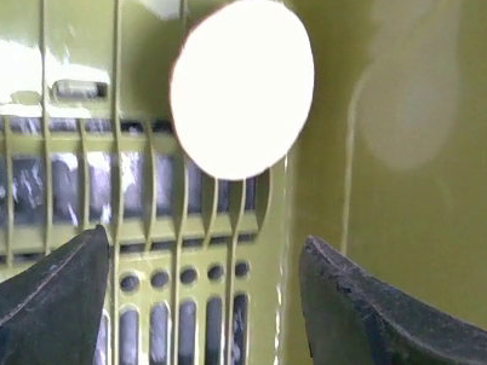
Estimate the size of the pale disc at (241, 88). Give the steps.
Physical span ~ 7.6 cm
Opposite edges: (241, 0), (241, 178)
Span in pixels = 178 - 0 = 178 px
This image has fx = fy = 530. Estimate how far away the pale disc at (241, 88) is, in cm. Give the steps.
Depth = focal length * physical span / span in pixels = 530 * 7.6 / 178 = 22.6 cm
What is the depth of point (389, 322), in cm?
8.5
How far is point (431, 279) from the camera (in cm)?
21.6
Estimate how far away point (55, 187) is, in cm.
23.0
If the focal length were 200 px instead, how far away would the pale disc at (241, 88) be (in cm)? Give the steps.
Depth = focal length * physical span / span in pixels = 200 * 7.6 / 178 = 8.5 cm
